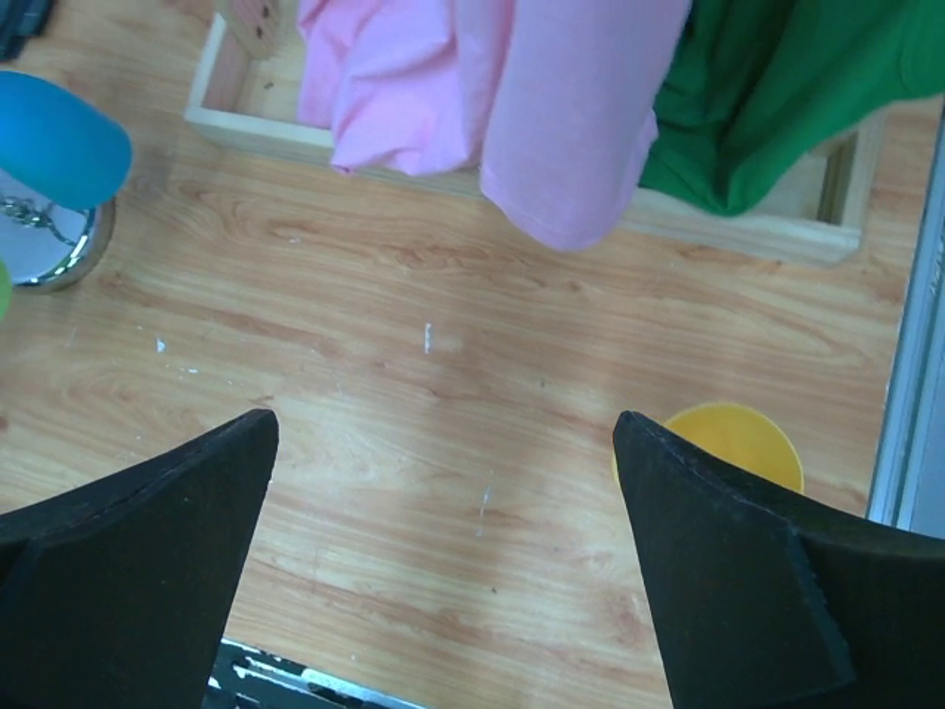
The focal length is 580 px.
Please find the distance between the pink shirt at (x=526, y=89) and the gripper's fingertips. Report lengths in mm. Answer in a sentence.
The pink shirt at (x=526, y=89) lies roughly 164 mm from the fingertips.

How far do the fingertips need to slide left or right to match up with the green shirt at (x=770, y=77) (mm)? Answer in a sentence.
Seen from the wrist camera, the green shirt at (x=770, y=77) is offset from the fingertips by 192 mm right.

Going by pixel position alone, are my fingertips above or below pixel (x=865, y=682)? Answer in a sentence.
The fingertips appear above pixel (x=865, y=682) in the shot.

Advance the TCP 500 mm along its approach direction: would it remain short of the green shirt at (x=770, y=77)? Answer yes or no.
no

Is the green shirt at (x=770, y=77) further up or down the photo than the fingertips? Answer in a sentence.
In the photo, the green shirt at (x=770, y=77) appears further up.

